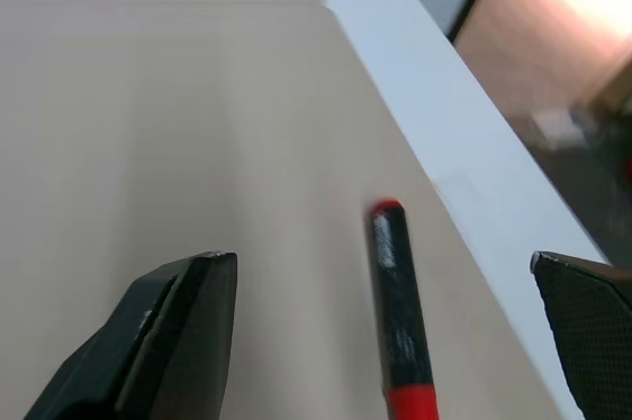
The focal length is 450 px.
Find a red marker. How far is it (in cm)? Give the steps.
Pixel: (404, 352)
Opposite edges: (378, 343), (425, 335)
Span in the image = sqrt((425 - 378)**2 + (343 - 335)**2) = 48 px
Real span ~ 2.0 cm
Depth = focal length * real span / span in the image = 450 * 2.0 / 48 = 18.8 cm
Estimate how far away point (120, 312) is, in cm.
6.7
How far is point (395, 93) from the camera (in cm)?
30.2
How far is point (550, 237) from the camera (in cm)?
26.0
